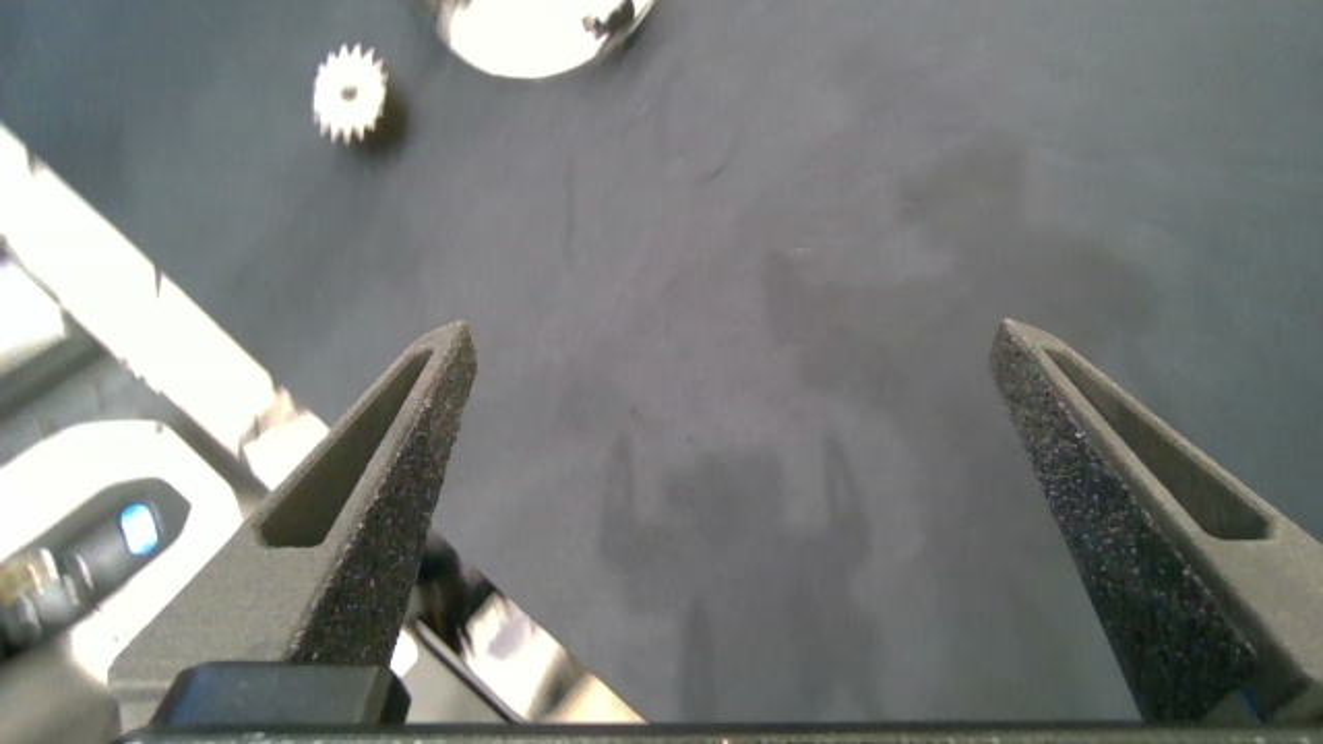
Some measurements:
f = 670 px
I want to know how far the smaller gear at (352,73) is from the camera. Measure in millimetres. The smaller gear at (352,73) sits 376 millimetres from the camera.
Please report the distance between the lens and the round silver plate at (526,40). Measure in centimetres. Relative to the camera, the round silver plate at (526,40) sits at a depth of 36.7 centimetres.
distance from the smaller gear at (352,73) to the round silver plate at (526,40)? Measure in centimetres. The direct distance between the smaller gear at (352,73) and the round silver plate at (526,40) works out to 10.1 centimetres.
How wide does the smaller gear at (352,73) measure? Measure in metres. Measured across, the smaller gear at (352,73) comes to 0.038 metres.
